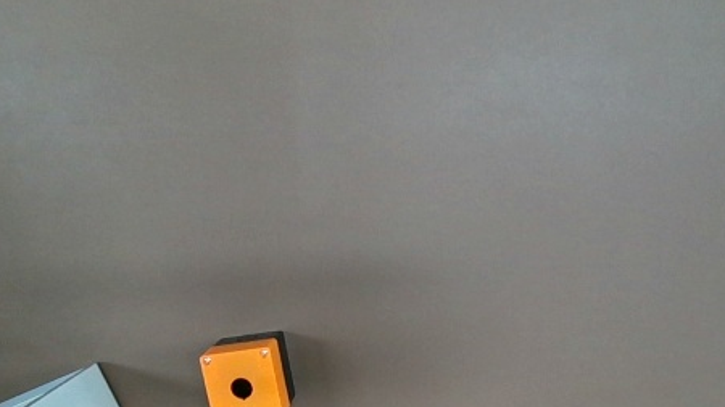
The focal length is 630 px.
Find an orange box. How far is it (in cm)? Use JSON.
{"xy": [247, 375], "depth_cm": 61.5}
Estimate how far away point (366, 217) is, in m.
0.643
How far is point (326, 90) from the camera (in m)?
0.618
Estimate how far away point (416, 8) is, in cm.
60.0
